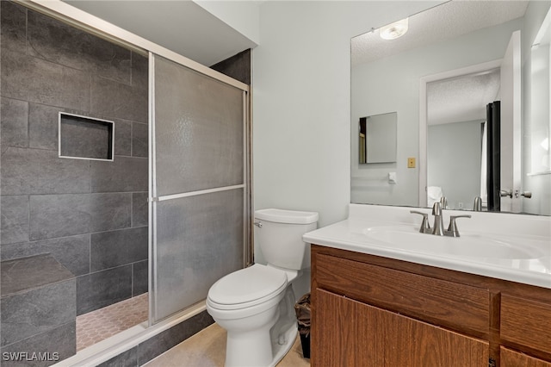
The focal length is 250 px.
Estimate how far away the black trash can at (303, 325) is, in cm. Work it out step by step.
Edges: (304, 294), (304, 358)
Physical size ≈ 37.5 cm
Size in pixels = 358 − 294 = 64 px
Distance from the camera = focal length × physical size ÷ size in pixels = 250 × 37.5 ÷ 64 = 146.5 cm
